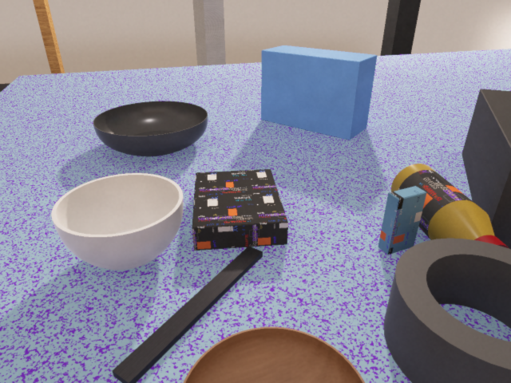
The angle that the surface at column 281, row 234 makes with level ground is 90 degrees.
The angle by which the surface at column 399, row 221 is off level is 90 degrees.
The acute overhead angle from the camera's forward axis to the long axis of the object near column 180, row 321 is 33 degrees.
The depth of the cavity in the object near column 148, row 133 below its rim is 4.0 centimeters.
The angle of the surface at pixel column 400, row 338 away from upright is 0 degrees.
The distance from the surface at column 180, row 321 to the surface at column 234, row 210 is 12.3 centimeters.
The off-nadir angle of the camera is 61 degrees.
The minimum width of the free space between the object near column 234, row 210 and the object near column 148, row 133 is 9.0 centimeters.
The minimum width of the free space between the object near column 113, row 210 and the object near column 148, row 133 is 13.5 centimeters.
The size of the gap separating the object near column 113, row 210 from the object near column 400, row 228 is 17.5 centimeters.
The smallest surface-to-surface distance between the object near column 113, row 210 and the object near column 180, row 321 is 4.6 centimeters.
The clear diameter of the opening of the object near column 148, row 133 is 15.9 centimeters.
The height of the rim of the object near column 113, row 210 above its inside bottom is 4.8 centimeters.
